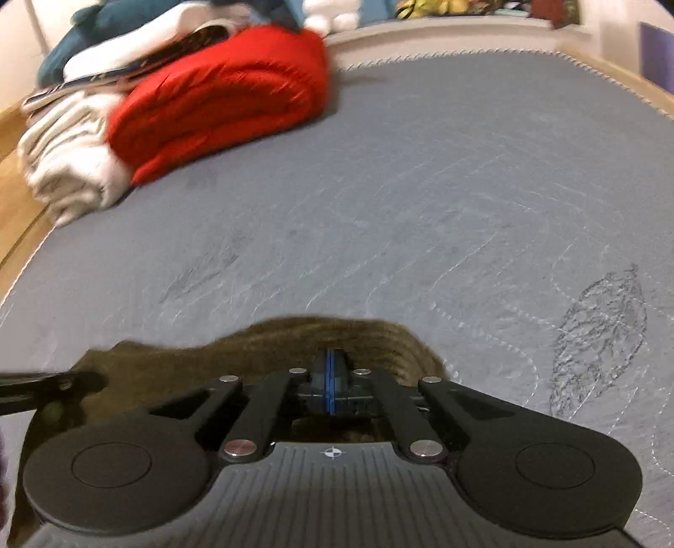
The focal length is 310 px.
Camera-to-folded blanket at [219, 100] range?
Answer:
~56.6 cm.
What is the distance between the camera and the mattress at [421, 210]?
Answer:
~32.7 cm.
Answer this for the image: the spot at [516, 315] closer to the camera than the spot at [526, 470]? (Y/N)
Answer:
N.
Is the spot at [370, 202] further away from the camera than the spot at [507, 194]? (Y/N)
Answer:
Y.
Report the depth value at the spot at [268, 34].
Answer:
~57.2 cm.
